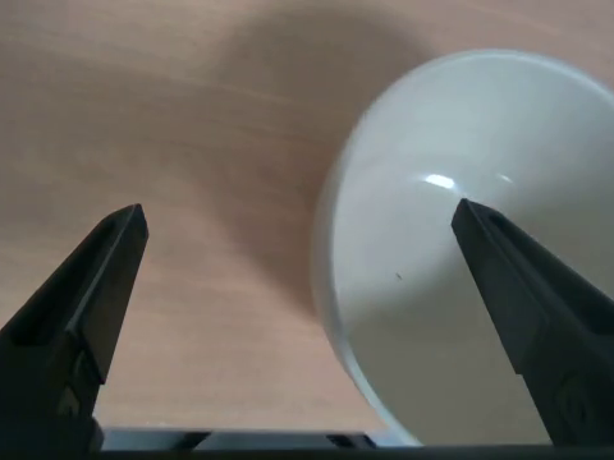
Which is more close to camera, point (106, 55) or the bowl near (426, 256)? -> point (106, 55)
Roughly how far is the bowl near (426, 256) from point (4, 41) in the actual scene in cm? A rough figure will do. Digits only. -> 21
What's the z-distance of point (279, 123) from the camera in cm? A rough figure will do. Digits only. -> 20
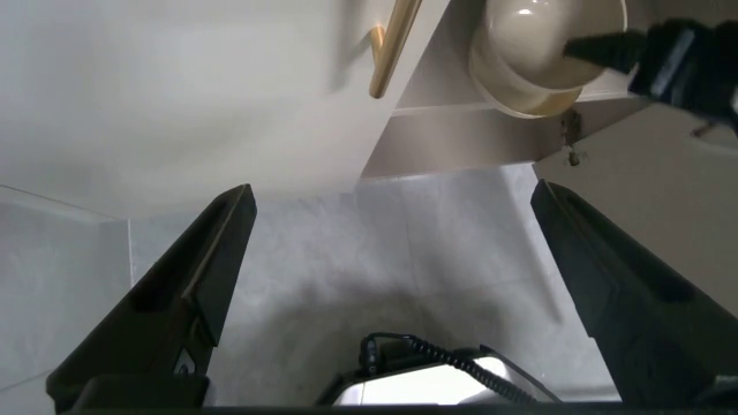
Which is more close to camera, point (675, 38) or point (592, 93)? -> point (675, 38)
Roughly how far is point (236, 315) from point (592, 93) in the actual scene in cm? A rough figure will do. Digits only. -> 70
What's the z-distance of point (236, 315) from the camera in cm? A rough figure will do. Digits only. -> 74
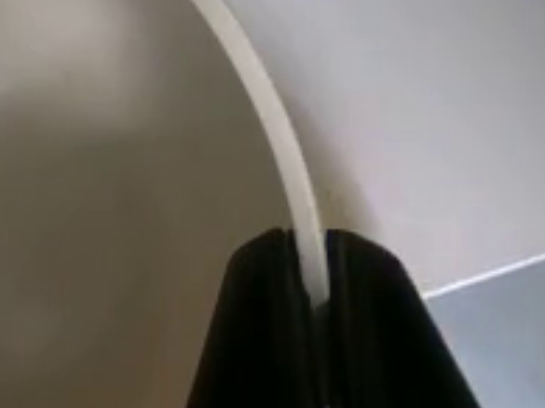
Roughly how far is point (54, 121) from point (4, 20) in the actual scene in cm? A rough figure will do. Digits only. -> 2
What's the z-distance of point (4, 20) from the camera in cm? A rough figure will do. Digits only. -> 17
